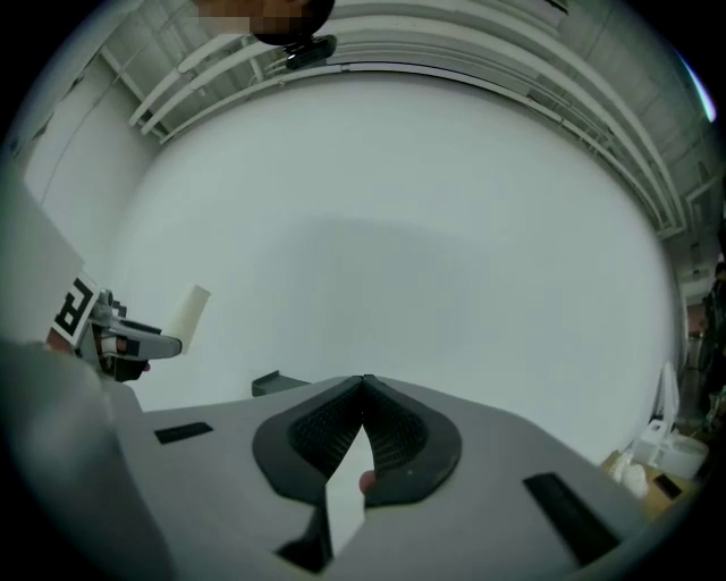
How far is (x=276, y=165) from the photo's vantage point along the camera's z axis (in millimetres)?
427

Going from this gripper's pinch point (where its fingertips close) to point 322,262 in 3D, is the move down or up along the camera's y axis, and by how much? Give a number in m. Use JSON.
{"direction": "up", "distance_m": 0.108}

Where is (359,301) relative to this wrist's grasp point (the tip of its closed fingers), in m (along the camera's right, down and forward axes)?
(0.000, -0.031, 0.214)

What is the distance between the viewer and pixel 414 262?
326 mm

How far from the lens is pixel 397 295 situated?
0.317m

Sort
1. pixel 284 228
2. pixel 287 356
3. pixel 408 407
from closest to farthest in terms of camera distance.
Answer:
pixel 408 407, pixel 287 356, pixel 284 228

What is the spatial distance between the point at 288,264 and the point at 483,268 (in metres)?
0.413

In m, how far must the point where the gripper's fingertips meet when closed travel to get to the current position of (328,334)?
0.217

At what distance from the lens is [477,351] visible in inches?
11.19

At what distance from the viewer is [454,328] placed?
29.6 centimetres

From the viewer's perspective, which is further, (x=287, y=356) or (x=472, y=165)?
(x=472, y=165)

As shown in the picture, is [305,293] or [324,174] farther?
[324,174]

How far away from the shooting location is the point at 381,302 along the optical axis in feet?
1.038

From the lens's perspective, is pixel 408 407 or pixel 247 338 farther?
pixel 247 338

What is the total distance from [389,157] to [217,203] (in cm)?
55.2

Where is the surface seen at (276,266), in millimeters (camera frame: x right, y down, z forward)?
(-189, -51, 348)

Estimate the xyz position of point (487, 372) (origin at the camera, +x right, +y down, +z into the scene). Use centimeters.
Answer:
(24.5, 16.5, 27.4)

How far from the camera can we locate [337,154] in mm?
411

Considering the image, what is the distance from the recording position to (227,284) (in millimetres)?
352

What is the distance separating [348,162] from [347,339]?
1.456 feet

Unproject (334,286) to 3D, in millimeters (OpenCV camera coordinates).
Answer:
(-56, -6, 329)

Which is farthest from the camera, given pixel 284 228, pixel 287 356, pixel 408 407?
pixel 284 228

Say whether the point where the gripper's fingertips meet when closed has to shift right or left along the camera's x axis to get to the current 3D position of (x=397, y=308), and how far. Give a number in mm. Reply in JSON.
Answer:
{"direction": "right", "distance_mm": 72}

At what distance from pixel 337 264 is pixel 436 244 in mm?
207

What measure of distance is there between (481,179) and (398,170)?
231 mm

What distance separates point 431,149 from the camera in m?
0.395

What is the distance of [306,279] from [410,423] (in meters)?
0.316
